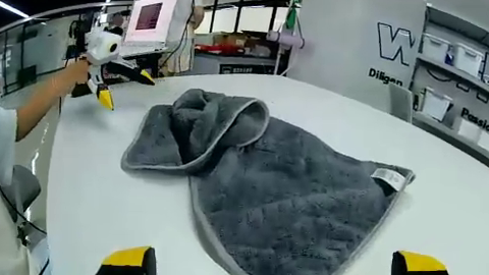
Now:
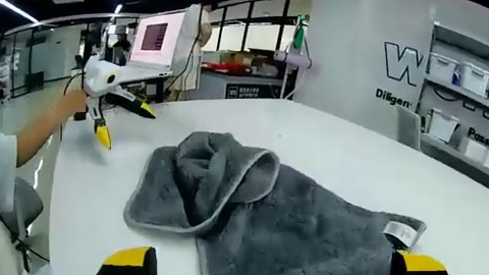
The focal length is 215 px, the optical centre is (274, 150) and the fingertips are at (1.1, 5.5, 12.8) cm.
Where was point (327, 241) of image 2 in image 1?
[316, 181]
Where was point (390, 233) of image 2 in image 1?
[378, 177]
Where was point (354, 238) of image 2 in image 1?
[342, 180]
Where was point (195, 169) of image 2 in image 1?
[189, 114]
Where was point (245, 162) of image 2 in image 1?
[236, 108]
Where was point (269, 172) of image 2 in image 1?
[259, 120]
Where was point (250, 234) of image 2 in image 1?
[241, 173]
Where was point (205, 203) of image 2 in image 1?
[198, 142]
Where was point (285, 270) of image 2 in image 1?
[275, 201]
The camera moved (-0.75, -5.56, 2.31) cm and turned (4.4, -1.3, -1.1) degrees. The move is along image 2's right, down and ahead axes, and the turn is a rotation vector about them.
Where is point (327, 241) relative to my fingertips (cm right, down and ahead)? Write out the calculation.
In image 1: (316, 181)
Lens distortion: too large to triangulate
Depth ≈ 25.4 cm
Right of the camera ≈ 6.8 cm
Down from the camera ≈ 11.8 cm
From the fingertips = (right, down, depth) - fingertips = (6.8, 11.8, 25.4) - (1.1, 5.5, 12.8) = (5.7, 6.3, 12.6) cm
Would the fingertips close on that exact spot? no
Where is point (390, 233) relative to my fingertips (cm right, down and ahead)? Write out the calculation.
In image 1: (378, 177)
Lens distortion: too large to triangulate
Depth ≈ 26.2 cm
Right of the camera ≈ 16.8 cm
Down from the camera ≈ 12.1 cm
From the fingertips = (right, down, depth) - fingertips = (16.8, 12.1, 26.2) - (1.1, 5.5, 12.8) = (15.7, 6.6, 13.4) cm
Would the fingertips close on that exact spot? no
